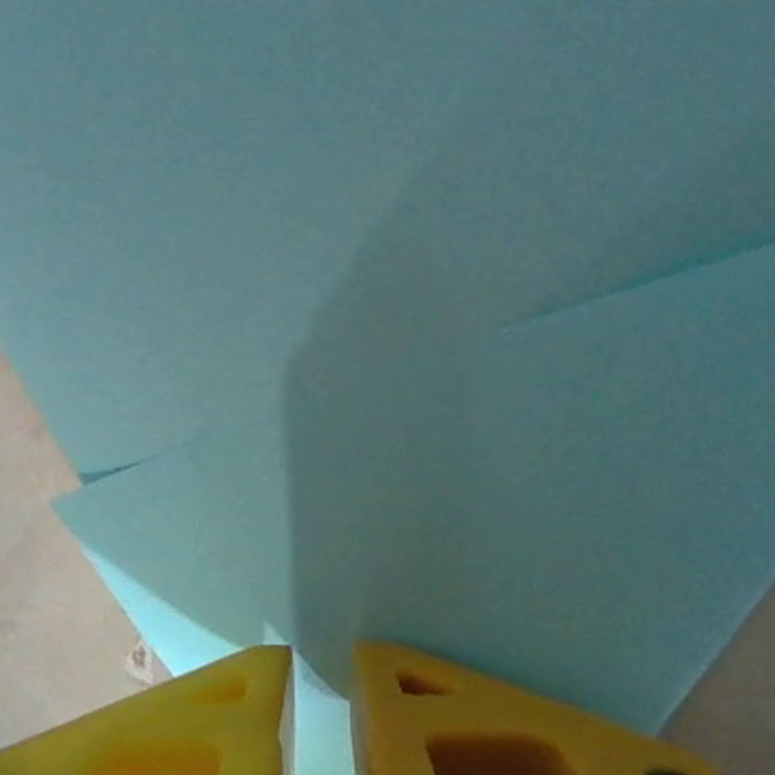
Input: my fingertips and the paper at [492, 289]: how far apart?
1) 1.0 in
2) 0.5 in
3) 2.0 in
4) 0.3 in
Output: 3
